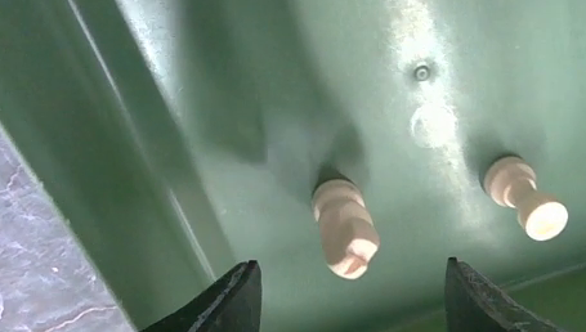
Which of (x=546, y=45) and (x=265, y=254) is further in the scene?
(x=265, y=254)

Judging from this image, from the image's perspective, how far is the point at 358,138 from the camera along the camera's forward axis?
7.01 inches

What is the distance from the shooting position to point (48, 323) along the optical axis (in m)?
0.200

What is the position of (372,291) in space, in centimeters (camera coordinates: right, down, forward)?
(3.0, 4.7, 20.4)

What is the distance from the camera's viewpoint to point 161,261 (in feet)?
0.529

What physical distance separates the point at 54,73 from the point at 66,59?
0.46 inches

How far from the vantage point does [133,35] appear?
0.160m

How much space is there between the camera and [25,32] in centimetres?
12.9

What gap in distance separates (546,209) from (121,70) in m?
0.129

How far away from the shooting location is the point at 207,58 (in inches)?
6.47

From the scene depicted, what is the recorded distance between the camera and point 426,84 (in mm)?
172

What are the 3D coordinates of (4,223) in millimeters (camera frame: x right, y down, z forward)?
(-89, 18, 182)

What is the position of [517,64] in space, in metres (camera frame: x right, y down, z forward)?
(0.071, -0.032, 0.171)

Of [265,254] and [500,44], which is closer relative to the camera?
[500,44]

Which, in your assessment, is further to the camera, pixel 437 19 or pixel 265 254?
pixel 265 254

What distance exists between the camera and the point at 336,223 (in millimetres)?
163

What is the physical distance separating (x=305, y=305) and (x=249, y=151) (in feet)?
0.214

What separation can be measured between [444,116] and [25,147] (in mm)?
120

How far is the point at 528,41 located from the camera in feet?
0.553

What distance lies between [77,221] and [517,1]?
0.134 meters
